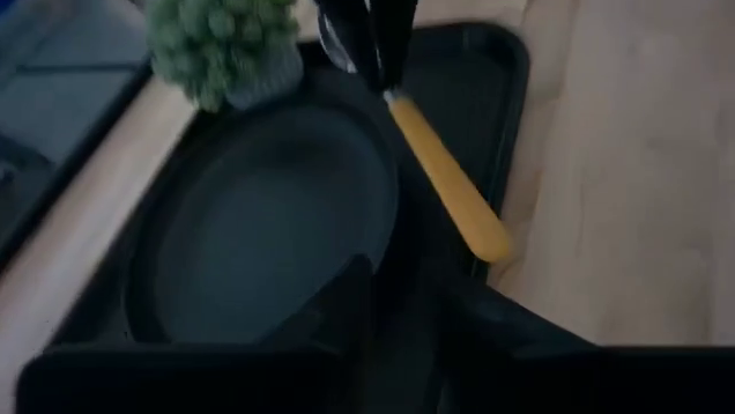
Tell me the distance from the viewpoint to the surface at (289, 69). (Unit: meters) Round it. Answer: 0.39 meters
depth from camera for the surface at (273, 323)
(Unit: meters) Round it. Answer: 0.28 meters
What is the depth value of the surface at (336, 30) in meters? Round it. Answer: 0.20 meters
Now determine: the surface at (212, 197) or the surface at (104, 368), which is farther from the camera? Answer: the surface at (212, 197)
